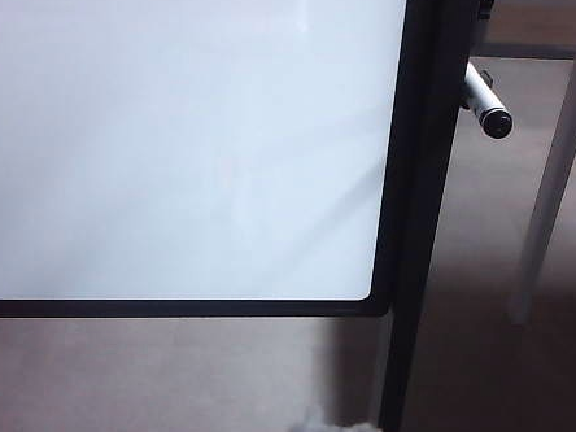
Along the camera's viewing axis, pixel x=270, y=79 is 0.35 metres out.
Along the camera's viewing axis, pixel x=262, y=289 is 0.44 metres out.
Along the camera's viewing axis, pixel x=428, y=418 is 1.16 metres out.
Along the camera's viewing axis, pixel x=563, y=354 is 1.30 metres out.
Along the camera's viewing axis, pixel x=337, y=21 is 0.34 metres out.
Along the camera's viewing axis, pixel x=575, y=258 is 1.60 metres out.
